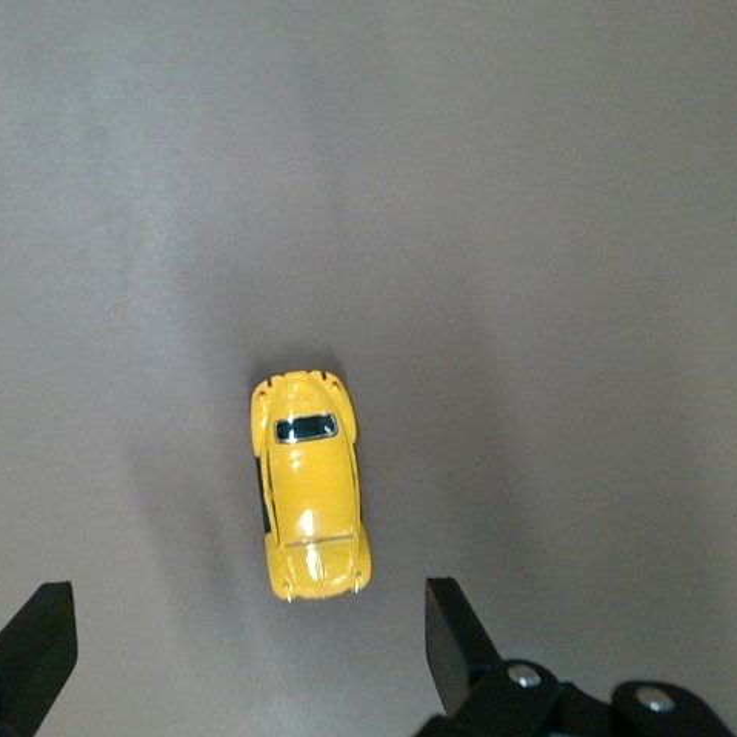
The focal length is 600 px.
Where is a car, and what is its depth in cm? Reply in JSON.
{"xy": [303, 419], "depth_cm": 26.1}
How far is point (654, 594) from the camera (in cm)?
31.4
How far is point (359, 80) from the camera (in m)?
0.27
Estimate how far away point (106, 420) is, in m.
0.28
